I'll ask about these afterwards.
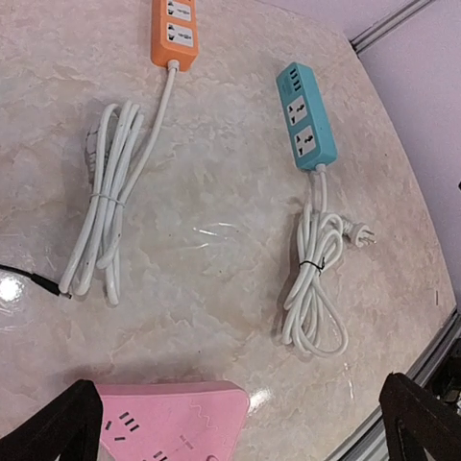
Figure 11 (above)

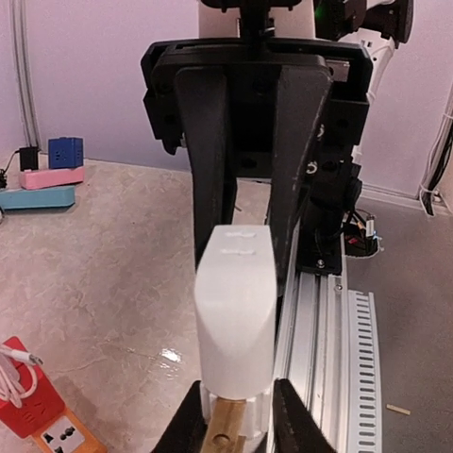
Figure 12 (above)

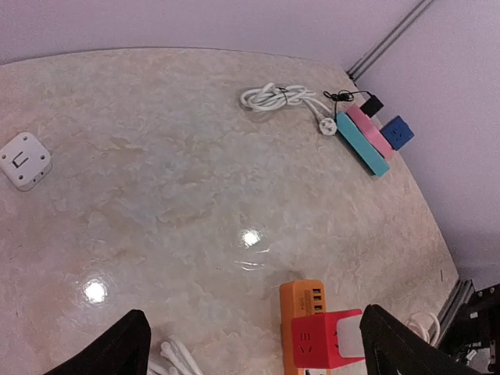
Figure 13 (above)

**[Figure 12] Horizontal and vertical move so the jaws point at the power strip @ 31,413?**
Just 17.6 centimetres to the left and 15.1 centimetres down.

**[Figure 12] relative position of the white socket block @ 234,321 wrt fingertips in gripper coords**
About 0.2 centimetres to the left, 4.4 centimetres up and 1.5 centimetres back.

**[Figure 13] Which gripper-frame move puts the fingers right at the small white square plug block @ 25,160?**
It needs 26.0 centimetres to the left, 0.9 centimetres up and 17.1 centimetres forward.

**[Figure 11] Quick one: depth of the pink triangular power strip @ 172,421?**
Estimated at 22.3 centimetres.

